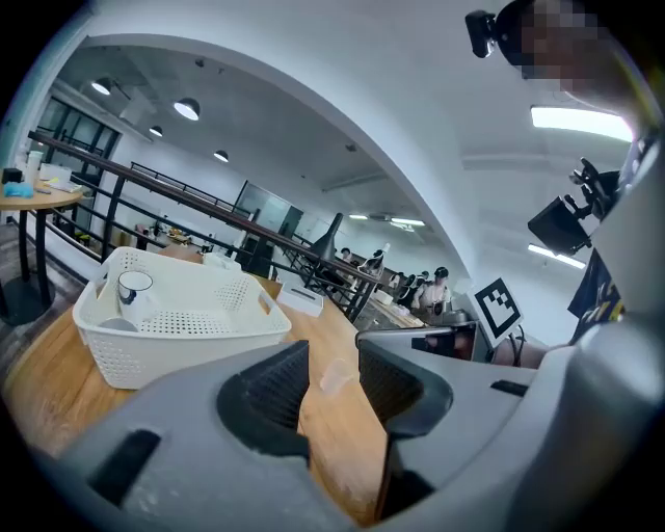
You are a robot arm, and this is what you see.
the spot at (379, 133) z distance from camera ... 1.229 m
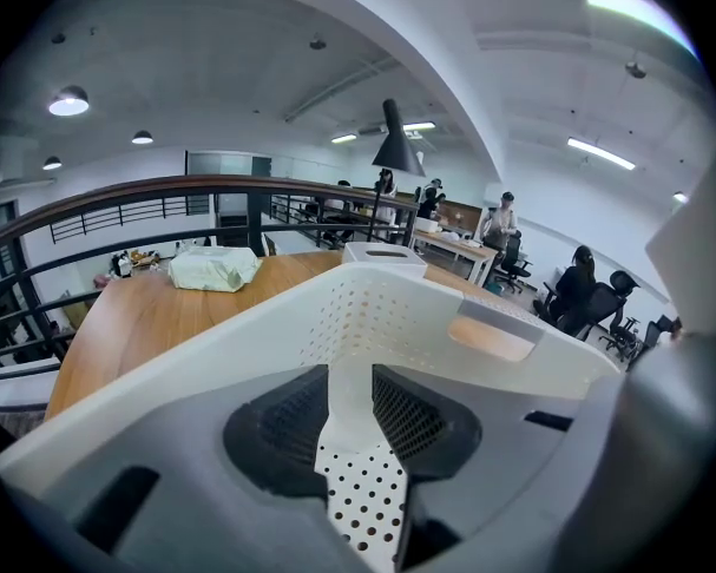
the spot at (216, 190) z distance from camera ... 0.526 m
